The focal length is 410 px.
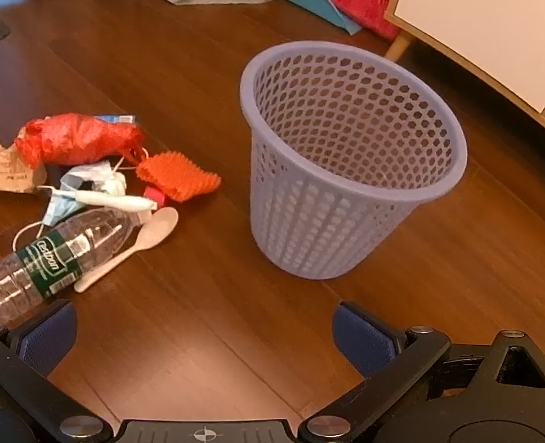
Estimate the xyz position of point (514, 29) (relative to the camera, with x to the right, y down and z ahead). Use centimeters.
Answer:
(47.2, -34.1, 61.7)

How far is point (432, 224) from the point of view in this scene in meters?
0.599

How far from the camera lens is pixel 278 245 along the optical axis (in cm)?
47.4

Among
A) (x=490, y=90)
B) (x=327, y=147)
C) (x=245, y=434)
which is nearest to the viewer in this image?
(x=245, y=434)

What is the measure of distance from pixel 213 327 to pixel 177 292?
60mm

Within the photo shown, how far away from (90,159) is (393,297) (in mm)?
444

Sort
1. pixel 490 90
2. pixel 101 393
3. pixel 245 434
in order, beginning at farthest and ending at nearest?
pixel 490 90 > pixel 101 393 > pixel 245 434

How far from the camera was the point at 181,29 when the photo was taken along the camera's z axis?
845mm

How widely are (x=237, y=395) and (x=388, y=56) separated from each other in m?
0.755

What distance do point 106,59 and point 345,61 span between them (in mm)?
525

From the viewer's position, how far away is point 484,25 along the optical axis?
2.170 feet

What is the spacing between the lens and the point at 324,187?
0.350 m

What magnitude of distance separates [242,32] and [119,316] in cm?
70.0

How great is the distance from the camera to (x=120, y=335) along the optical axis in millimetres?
427

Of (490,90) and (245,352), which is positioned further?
(490,90)

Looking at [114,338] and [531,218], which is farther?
[531,218]

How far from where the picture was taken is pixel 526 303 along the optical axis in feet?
1.798

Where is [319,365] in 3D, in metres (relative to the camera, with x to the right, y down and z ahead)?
(0.057, 0.161, 0.446)

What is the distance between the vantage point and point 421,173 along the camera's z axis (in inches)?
18.04

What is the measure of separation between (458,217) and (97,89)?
0.667 metres

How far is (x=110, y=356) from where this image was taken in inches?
16.14

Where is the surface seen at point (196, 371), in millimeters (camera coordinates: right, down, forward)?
(-77, 161, 418)

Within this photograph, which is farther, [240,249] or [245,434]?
[240,249]
